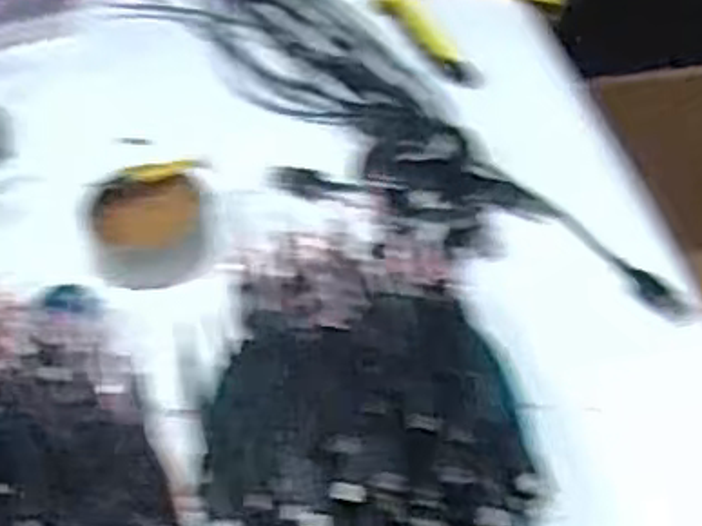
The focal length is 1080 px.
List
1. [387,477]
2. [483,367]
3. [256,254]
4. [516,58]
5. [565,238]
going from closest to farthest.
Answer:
1. [387,477]
2. [483,367]
3. [256,254]
4. [565,238]
5. [516,58]

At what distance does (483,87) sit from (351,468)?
0.995ft

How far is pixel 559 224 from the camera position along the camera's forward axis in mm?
563

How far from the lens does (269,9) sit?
70.6cm

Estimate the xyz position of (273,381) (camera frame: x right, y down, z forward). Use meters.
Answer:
(-0.033, 0.051, 0.460)

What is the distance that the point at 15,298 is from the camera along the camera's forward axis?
1.679ft

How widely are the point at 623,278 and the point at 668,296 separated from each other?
24 millimetres

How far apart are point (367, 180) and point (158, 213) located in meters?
0.113

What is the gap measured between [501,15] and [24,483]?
424 mm

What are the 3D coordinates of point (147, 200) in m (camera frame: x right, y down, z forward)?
(-0.105, -0.032, 0.565)

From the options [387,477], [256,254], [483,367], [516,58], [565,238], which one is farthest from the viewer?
[516,58]

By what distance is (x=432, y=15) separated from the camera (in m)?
0.680

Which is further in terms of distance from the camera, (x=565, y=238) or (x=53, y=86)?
(x=53, y=86)

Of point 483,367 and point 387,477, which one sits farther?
point 483,367

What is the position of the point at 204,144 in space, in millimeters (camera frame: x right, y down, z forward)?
(-85, -69, 633)

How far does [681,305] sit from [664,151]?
0.556m

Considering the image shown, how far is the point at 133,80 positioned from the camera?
67.1 cm

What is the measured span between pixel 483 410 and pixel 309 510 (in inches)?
3.33

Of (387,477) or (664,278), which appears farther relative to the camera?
(664,278)

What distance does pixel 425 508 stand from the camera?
15.85 inches

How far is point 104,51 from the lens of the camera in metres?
0.691

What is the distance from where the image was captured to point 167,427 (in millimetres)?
451

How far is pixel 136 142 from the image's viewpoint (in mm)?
634
